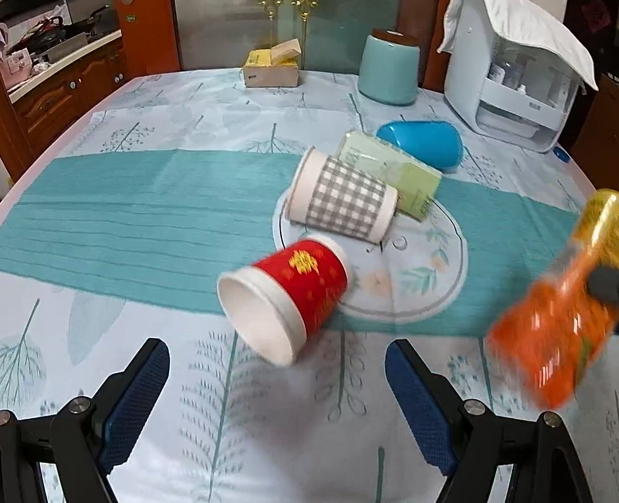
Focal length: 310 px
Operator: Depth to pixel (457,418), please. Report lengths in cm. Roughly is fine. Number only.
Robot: 7
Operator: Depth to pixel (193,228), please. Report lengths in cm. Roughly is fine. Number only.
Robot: 28
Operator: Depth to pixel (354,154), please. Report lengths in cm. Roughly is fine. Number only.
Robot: 29
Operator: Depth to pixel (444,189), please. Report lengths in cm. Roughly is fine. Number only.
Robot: 36
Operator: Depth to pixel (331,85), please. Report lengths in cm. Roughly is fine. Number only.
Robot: 56
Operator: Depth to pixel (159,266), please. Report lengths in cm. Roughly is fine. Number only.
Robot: 25
